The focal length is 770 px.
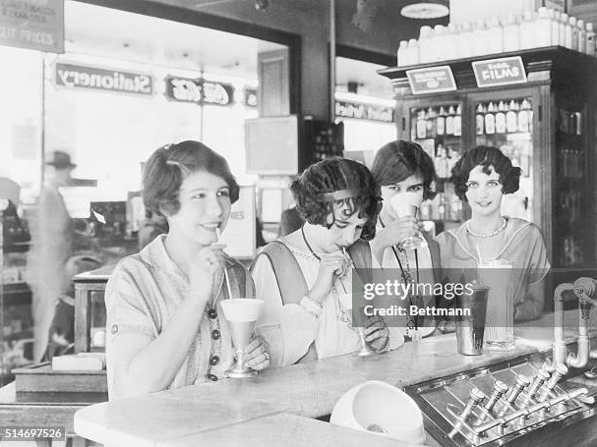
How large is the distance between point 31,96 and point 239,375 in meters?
1.73

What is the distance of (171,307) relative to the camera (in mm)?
1915

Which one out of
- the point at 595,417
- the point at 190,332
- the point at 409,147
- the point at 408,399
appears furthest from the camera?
the point at 409,147

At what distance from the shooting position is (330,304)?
89.8 inches

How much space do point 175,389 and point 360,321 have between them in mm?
659

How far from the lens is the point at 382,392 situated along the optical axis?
60.7 inches

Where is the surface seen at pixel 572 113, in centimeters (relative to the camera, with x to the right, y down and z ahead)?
(117, -47, 326)

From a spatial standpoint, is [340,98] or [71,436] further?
[340,98]

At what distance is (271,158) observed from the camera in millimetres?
3217

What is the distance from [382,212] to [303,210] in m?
0.33

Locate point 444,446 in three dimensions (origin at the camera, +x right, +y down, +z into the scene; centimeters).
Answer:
(34, 51, 177)

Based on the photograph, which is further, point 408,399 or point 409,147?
point 409,147

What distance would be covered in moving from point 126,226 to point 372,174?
3.23 ft

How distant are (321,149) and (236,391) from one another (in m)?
1.72

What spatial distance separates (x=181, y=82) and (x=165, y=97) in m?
0.10

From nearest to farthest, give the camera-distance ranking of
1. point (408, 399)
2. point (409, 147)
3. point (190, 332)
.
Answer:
1. point (408, 399)
2. point (190, 332)
3. point (409, 147)

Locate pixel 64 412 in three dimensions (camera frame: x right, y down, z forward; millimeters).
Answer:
(-787, 635, 2580)

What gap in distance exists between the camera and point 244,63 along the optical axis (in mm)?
3174

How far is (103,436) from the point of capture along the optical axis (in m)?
1.39

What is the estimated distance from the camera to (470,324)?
2.14 m

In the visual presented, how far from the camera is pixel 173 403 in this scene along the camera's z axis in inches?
61.8

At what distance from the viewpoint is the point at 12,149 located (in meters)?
3.01
